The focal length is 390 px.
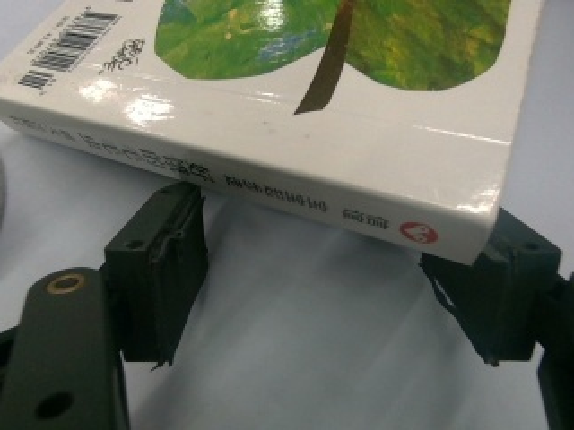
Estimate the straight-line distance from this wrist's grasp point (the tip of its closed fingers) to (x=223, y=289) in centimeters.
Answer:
3.4

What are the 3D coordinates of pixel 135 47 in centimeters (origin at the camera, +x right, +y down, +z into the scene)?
(-4.0, -4.4, 10.2)

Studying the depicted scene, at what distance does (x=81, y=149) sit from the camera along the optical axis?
0.354ft

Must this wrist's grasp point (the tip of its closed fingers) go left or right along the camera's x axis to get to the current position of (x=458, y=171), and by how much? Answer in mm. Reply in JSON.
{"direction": "right", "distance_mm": 19}

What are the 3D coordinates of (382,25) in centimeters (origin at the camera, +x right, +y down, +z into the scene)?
(2.1, -4.1, 8.3)

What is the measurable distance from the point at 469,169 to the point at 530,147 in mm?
80

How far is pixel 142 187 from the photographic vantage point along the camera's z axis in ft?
0.368

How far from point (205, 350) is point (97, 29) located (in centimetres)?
9.3

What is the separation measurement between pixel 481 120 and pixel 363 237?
5.0 centimetres

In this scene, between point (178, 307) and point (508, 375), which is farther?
point (508, 375)

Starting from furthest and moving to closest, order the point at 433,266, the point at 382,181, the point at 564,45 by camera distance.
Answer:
the point at 564,45, the point at 433,266, the point at 382,181

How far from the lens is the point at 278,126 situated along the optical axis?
0.075m

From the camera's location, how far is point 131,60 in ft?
0.329

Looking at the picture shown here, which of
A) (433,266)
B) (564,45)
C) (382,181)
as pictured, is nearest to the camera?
(382,181)

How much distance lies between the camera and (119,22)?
10.9 cm

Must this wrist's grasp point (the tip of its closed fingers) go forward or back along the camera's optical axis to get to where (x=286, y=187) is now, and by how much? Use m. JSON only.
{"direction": "back", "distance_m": 0.036}

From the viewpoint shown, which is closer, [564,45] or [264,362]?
[264,362]

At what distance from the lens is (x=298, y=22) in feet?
0.286

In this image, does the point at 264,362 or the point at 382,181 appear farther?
the point at 264,362

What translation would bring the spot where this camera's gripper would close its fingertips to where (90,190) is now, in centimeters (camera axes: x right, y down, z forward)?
(-6.8, -0.9, 0.3)

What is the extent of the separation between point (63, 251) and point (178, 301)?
49 millimetres

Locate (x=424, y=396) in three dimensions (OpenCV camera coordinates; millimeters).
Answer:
(35, 46, 98)

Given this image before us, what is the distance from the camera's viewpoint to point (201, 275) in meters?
0.100

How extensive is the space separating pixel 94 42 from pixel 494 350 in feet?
0.401

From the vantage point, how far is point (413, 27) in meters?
0.082

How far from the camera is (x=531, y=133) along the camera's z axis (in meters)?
0.130
